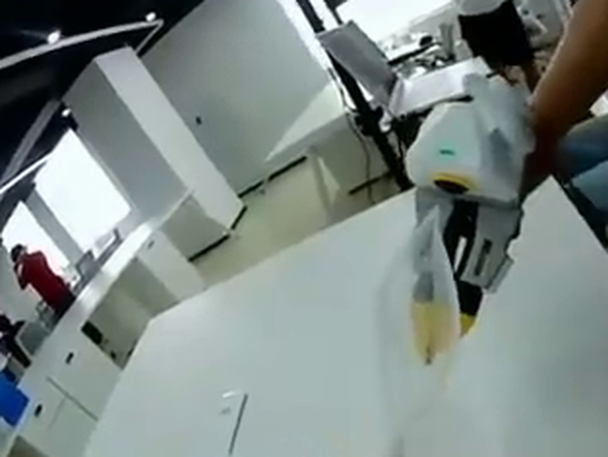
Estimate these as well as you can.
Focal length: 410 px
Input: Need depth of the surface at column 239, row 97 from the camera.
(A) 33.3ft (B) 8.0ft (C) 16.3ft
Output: (C) 16.3ft
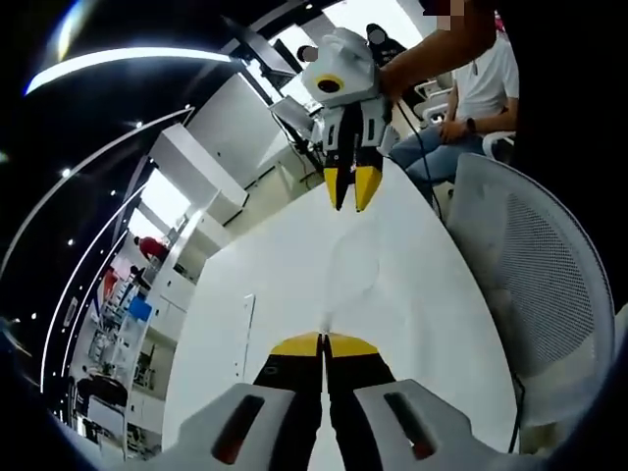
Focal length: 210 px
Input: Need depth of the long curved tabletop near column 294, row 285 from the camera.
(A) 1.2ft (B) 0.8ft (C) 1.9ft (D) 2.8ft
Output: (C) 1.9ft
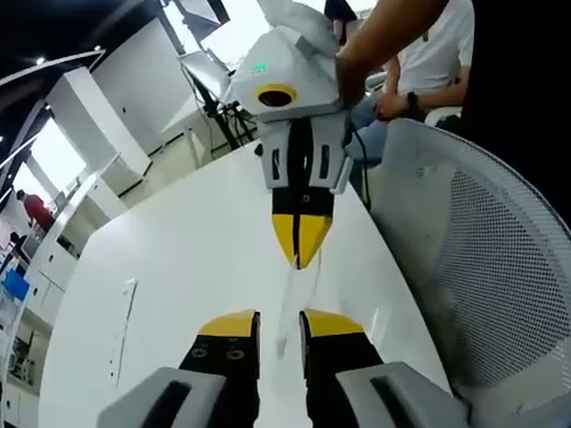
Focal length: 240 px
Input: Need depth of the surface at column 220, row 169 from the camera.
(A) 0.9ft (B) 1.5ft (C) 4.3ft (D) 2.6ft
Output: (D) 2.6ft
